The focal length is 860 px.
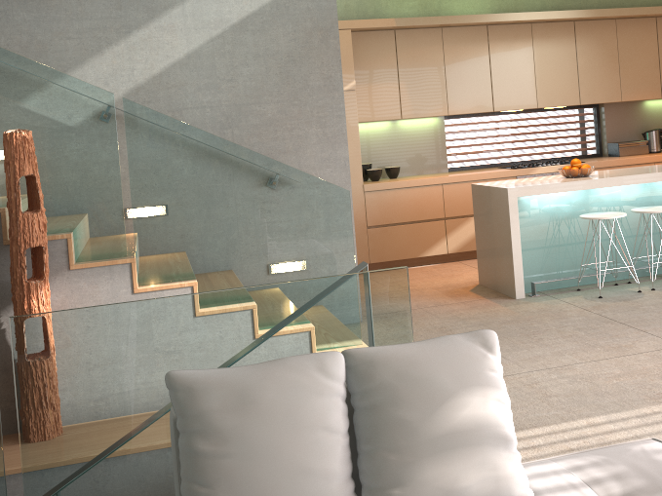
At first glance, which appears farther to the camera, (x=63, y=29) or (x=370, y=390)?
(x=63, y=29)

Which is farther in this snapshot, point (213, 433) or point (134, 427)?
point (134, 427)

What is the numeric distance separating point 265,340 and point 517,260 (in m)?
4.27

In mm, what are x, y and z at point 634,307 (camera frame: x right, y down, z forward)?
(2236, 441, 6337)

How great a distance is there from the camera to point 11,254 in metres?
4.64

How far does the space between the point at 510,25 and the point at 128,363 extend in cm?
721

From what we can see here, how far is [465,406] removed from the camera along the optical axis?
2451 mm

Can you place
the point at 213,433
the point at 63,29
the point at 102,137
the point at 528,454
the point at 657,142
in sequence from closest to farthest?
the point at 213,433, the point at 528,454, the point at 102,137, the point at 63,29, the point at 657,142

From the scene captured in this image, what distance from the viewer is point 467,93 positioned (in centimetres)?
906

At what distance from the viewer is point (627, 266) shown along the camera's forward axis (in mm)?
6793

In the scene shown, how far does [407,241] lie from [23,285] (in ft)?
16.0

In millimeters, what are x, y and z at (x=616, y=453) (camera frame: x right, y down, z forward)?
(914, 653, 2809)

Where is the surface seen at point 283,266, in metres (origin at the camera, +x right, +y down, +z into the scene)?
(-0.28, 0.10, 5.19)

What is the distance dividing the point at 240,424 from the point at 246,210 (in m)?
2.86

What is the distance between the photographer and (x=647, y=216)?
7340 millimetres

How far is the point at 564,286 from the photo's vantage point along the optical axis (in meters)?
7.24

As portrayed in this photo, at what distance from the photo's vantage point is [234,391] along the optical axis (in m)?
2.36

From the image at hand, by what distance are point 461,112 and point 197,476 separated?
7.26 m

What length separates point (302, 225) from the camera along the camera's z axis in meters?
5.19

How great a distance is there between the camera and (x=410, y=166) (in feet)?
30.9

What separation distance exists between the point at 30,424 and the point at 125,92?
12.1 ft

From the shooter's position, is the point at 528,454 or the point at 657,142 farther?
the point at 657,142

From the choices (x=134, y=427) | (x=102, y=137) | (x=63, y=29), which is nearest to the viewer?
(x=134, y=427)
